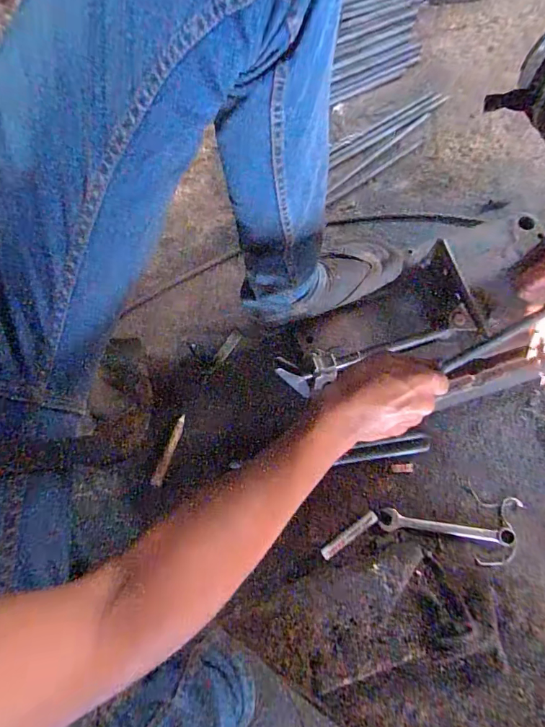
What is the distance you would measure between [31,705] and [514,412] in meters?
0.705

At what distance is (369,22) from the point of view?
2.902 feet

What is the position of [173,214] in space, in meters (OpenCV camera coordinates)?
(-0.198, -0.297, 0.836)

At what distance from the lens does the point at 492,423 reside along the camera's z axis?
68.3 cm

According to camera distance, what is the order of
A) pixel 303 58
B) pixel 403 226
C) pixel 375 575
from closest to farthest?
pixel 303 58 → pixel 375 575 → pixel 403 226

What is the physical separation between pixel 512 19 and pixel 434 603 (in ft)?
3.937

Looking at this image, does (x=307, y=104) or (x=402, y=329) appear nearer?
(x=307, y=104)

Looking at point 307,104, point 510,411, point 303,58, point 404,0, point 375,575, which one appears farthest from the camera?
point 404,0

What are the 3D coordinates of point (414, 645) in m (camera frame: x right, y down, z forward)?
(0.189, 0.374, 0.557)

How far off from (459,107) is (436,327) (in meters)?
0.571

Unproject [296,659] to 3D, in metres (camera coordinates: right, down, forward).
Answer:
(0.031, 0.377, 0.534)

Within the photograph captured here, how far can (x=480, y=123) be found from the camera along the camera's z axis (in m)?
0.860

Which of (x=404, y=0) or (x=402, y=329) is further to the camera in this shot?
(x=404, y=0)

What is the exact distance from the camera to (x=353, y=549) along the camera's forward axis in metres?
0.620

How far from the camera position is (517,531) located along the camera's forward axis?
633mm

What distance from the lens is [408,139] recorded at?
2.803 feet

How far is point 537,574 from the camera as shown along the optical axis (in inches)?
24.41

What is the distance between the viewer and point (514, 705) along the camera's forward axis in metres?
0.585

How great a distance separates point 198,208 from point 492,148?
1.961 ft

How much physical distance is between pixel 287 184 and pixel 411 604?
1.823ft

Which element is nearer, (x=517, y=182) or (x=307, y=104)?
(x=307, y=104)

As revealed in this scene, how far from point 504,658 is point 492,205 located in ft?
2.424

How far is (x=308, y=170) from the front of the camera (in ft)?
1.366
